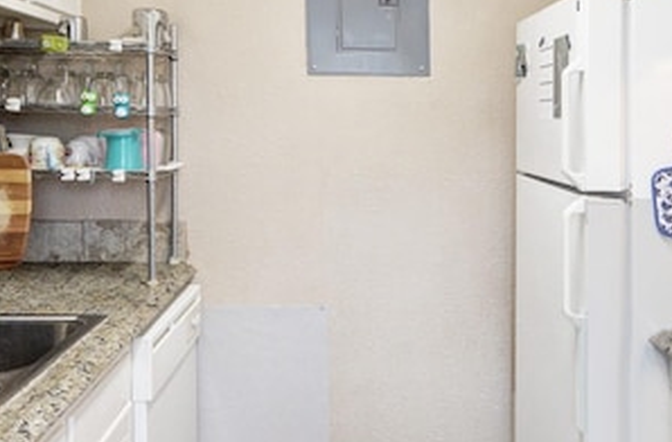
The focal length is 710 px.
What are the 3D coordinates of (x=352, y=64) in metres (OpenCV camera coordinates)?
(0.06, -0.55, 2.46)

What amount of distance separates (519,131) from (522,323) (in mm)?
621

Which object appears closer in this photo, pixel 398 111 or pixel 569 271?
pixel 569 271

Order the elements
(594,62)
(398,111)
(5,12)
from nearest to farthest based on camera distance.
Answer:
1. (594,62)
2. (5,12)
3. (398,111)

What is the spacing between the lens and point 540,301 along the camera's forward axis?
2.09m

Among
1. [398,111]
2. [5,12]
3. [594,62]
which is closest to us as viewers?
[594,62]

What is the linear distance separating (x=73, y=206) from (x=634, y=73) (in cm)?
185

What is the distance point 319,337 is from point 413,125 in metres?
0.81

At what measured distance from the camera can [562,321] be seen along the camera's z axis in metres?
1.88

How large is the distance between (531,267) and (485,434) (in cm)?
74

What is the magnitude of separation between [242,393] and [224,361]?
0.41 ft

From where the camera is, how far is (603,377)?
1.72 m

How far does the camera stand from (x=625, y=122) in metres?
1.64

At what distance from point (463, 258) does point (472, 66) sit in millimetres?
681

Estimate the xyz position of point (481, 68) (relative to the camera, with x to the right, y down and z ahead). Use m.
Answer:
(0.52, -0.54, 2.47)

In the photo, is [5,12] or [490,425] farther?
[490,425]

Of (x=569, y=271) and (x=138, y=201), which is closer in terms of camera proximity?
(x=569, y=271)

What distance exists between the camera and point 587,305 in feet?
5.63

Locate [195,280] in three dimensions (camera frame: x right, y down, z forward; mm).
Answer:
(-476, 197, 2500)

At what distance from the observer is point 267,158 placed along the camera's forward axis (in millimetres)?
2500

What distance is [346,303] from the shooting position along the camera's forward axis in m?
2.55

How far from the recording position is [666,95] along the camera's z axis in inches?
64.1

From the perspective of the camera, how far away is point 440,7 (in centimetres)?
245
